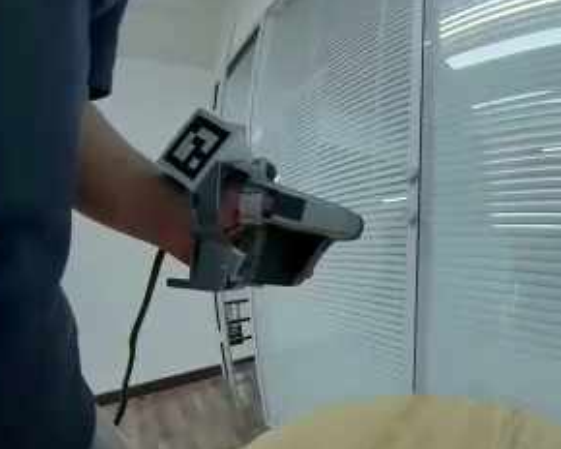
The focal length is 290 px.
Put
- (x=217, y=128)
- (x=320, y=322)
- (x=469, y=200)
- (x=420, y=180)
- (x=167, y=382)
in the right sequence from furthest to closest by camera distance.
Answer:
(x=167, y=382) → (x=320, y=322) → (x=420, y=180) → (x=469, y=200) → (x=217, y=128)

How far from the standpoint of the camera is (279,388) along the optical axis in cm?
148.5

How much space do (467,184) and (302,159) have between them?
2.496 feet

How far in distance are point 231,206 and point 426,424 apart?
0.45 meters

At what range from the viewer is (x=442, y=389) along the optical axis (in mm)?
548

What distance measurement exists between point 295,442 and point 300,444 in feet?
0.04

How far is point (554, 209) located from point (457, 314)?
0.31 m

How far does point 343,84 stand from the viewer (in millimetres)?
1032

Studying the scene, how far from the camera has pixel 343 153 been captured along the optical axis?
98.8 cm

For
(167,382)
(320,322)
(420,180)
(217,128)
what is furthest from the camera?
(167,382)

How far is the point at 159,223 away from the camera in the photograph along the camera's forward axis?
1.036 feet

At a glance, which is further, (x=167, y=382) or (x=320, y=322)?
(x=167, y=382)

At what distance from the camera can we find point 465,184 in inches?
22.16

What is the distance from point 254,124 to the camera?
5.947ft

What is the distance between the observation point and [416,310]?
0.64 m

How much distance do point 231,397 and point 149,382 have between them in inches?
28.62

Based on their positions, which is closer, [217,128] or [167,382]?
[217,128]

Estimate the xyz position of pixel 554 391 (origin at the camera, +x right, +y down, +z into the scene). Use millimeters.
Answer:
(484, 282, 305)

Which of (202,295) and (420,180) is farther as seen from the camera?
(202,295)

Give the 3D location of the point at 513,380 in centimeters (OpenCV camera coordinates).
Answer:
(44.7, 29.1, 38.8)

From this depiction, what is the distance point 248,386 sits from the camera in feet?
7.74

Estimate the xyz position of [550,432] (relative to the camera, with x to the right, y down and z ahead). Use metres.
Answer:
(0.430, 0.329, 0.251)

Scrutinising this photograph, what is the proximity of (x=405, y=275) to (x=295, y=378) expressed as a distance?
887mm
